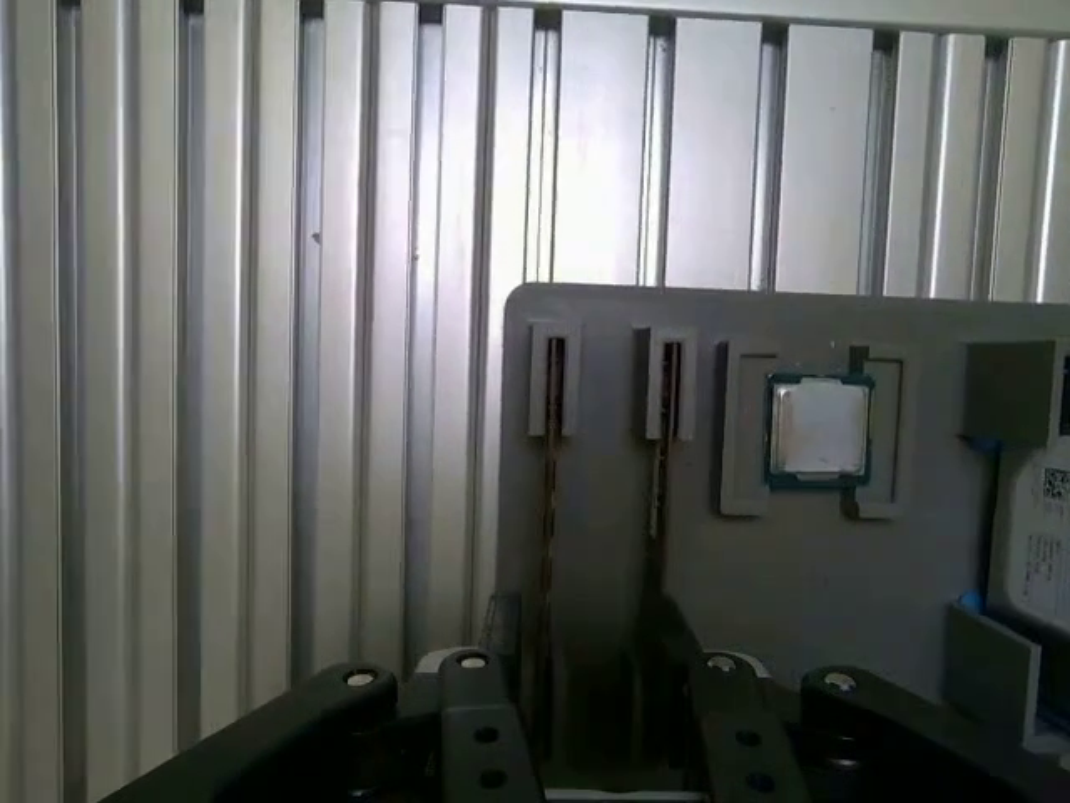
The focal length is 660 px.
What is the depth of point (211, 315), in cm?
22.5
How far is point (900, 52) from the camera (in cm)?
22.7
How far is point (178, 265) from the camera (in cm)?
22.4
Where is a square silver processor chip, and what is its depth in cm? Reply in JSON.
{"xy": [820, 425], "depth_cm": 21.4}
